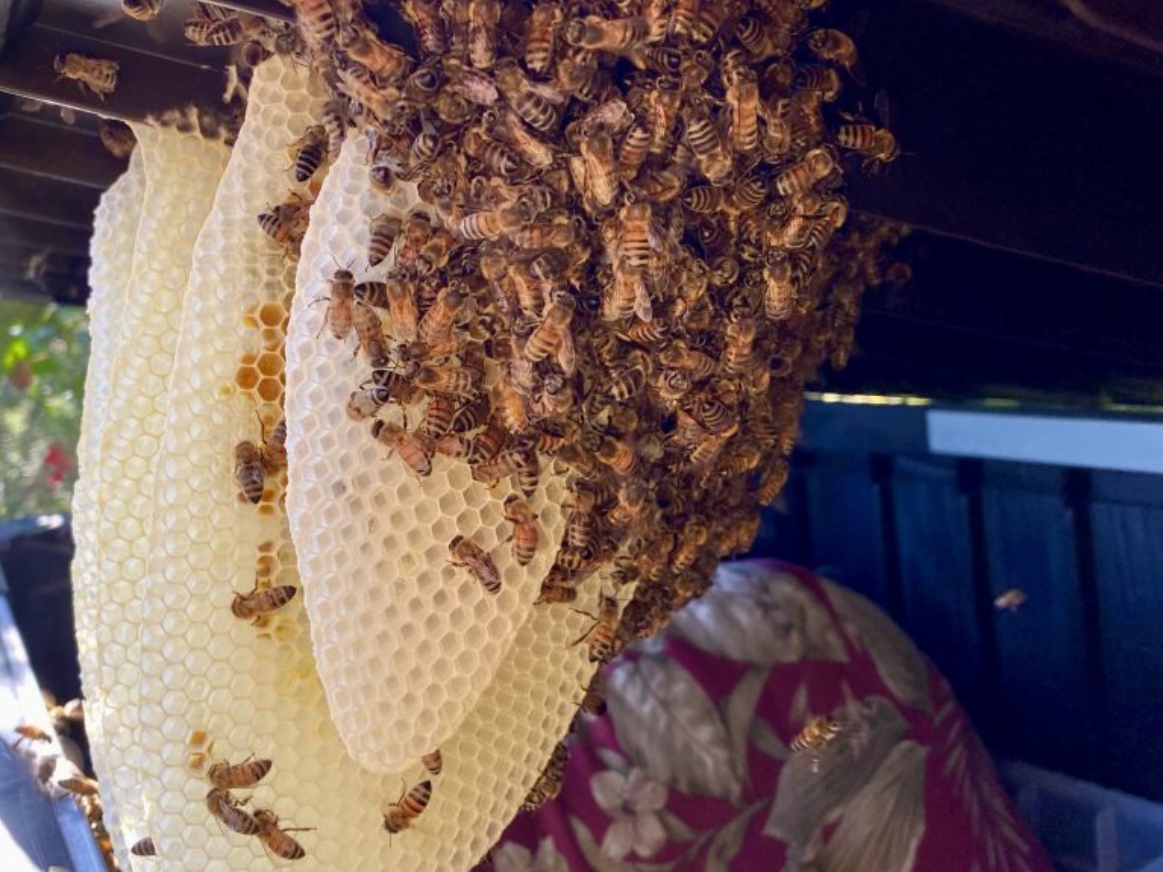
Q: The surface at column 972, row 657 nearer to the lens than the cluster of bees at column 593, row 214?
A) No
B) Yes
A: A)
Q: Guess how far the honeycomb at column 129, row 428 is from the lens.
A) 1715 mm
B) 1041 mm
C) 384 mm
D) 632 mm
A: C)
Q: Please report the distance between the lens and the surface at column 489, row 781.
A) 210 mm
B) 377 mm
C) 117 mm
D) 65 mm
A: B)
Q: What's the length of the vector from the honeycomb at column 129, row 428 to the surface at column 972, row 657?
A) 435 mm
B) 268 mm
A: B)
